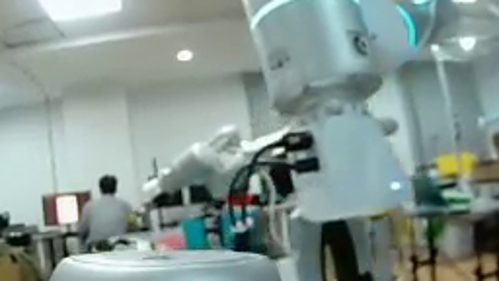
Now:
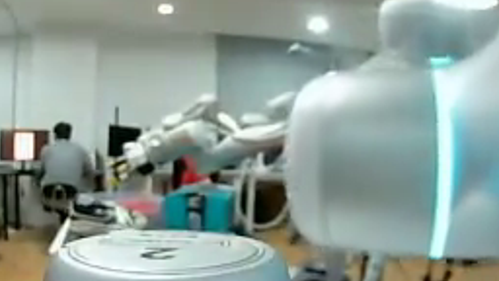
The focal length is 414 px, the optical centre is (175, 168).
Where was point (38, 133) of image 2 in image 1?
[79, 195]
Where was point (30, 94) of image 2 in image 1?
[68, 159]
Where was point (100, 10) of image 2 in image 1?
[122, 67]
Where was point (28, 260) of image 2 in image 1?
out of view
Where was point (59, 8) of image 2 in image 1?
[82, 71]
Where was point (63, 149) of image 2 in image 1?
[106, 206]
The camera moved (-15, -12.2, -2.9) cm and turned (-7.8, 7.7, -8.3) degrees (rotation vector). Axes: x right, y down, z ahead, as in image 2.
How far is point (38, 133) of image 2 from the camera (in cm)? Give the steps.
Match in image 1: (79, 195)
Lens distortion: too large to triangulate
Depth by eye ≈ 452.2 cm
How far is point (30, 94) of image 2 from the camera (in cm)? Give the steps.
Match in image 1: (68, 159)
Lens distortion: too large to triangulate
Depth by eye ≈ 455.8 cm
